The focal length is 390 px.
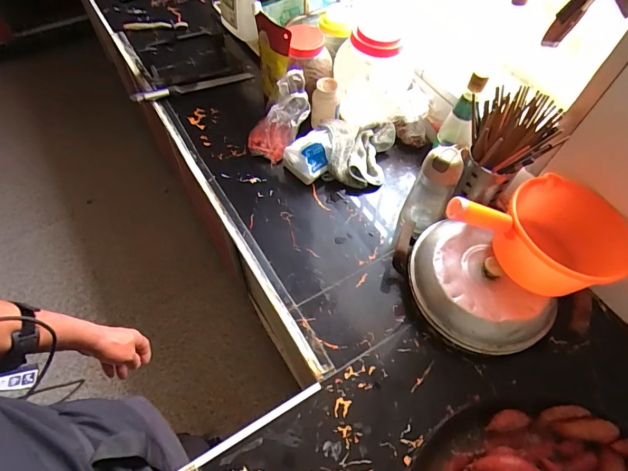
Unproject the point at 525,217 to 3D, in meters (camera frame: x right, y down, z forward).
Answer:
(0.394, -0.033, 0.719)

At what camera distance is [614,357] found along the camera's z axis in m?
0.685

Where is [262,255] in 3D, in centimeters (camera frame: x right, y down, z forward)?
(-10.3, 4.0, 76.1)

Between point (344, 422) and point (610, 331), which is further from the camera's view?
point (610, 331)

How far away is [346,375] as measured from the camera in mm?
648

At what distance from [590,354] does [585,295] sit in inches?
5.28

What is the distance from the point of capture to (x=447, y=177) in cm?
67.0

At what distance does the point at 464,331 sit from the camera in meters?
0.642

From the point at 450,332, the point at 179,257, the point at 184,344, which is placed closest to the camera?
the point at 450,332

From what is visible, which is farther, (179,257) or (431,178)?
(179,257)

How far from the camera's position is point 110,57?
76.24 inches

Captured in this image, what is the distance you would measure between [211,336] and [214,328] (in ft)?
0.094

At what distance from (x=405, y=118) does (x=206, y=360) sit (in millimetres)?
1031

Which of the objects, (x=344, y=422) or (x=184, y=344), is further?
(x=184, y=344)

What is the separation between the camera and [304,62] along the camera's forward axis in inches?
33.65

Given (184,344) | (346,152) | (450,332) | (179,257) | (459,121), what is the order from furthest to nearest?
(179,257)
(184,344)
(346,152)
(459,121)
(450,332)

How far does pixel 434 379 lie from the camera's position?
650 mm

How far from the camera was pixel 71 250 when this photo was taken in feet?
5.279

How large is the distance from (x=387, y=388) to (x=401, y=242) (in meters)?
0.248

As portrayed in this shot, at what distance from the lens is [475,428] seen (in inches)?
24.61

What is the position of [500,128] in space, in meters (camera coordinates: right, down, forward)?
(0.318, -0.182, 0.658)

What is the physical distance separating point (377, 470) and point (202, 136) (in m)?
0.766

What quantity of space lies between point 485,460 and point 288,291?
41.0cm
